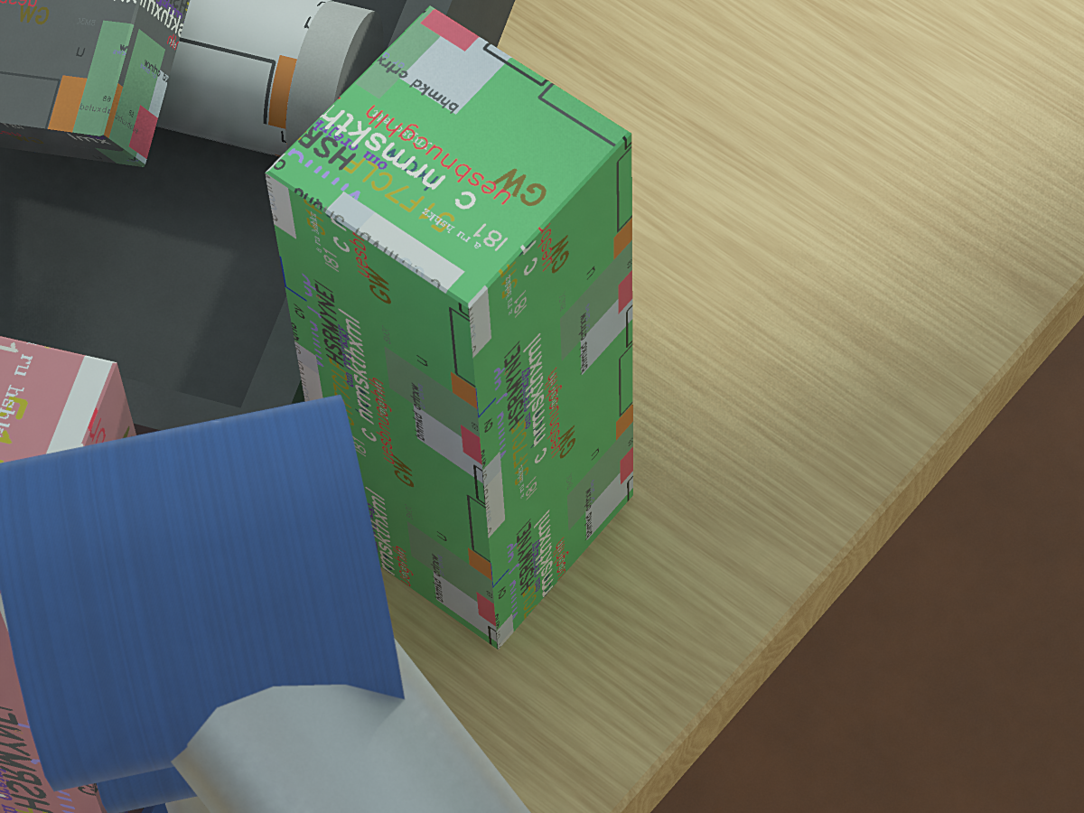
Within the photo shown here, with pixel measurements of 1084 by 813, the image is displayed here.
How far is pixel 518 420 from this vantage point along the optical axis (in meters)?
0.92

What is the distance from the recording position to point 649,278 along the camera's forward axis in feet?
3.56

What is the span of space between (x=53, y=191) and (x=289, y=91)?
0.10m

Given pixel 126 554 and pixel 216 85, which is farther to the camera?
pixel 216 85

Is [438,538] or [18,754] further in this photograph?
[438,538]

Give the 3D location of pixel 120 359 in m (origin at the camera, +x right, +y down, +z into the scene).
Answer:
(-0.136, -0.015, 1.070)

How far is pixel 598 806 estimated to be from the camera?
0.99 meters

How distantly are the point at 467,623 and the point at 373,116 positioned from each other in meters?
0.20

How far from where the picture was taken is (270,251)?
1089 millimetres

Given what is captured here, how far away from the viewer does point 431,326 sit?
0.87m

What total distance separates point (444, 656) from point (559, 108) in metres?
0.21

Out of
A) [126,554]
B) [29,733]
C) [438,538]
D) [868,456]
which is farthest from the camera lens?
[868,456]

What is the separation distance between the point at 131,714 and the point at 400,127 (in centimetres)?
26.0

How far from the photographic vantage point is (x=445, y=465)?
934mm

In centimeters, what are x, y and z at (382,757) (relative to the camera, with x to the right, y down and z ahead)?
(-3.2, 7.0, 65.8)

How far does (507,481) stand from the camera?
94.0cm

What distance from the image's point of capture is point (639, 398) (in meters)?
1.06
